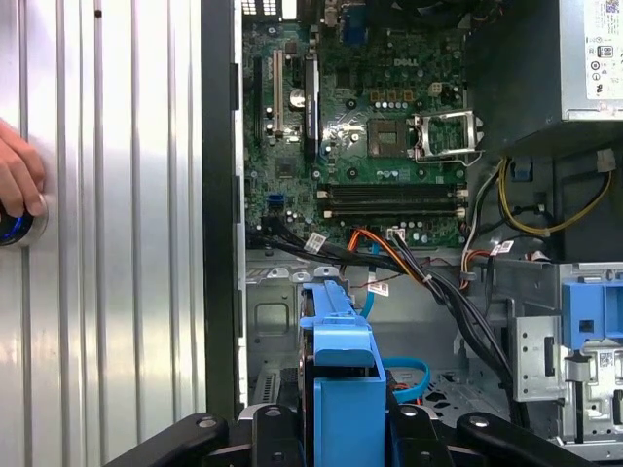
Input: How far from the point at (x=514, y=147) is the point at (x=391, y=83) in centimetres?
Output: Straight line: 14.4 cm.
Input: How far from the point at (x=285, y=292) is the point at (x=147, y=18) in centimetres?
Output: Straight line: 34.1 cm.
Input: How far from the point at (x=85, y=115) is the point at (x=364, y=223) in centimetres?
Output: Straight line: 32.8 cm.
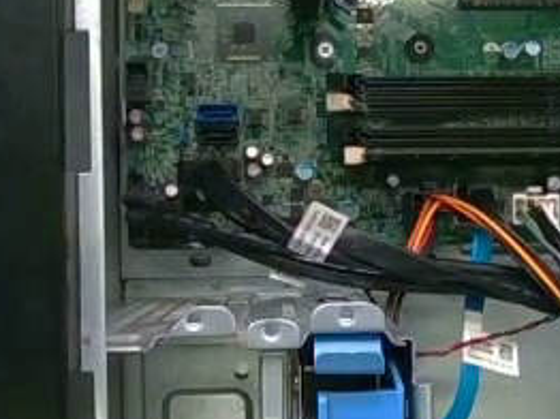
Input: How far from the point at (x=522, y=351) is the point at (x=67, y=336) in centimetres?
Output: Straight line: 23.3 cm.
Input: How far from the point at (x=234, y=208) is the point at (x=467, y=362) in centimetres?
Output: Straight line: 9.6 cm.
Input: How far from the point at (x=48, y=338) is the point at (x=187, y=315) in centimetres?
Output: Straight line: 3.3 cm.
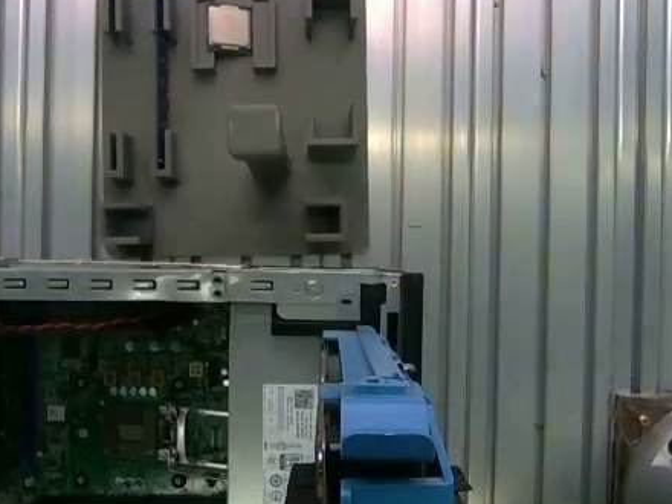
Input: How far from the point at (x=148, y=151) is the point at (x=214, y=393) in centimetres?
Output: Straight line: 19.4 cm.
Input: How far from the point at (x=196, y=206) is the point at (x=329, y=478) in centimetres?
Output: Straight line: 38.3 cm.
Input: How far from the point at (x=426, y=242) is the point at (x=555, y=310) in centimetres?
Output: Straight line: 11.9 cm.
